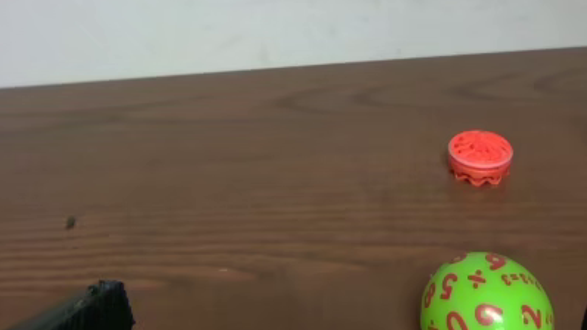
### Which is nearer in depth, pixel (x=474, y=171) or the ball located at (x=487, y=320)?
the ball located at (x=487, y=320)

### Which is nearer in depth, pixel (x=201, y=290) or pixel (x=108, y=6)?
pixel (x=201, y=290)

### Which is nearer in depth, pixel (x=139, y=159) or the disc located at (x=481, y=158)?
the disc located at (x=481, y=158)

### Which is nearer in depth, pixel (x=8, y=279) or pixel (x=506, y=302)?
pixel (x=506, y=302)

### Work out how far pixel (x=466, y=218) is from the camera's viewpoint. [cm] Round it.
35cm

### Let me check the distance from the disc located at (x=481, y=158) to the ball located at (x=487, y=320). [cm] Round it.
19cm

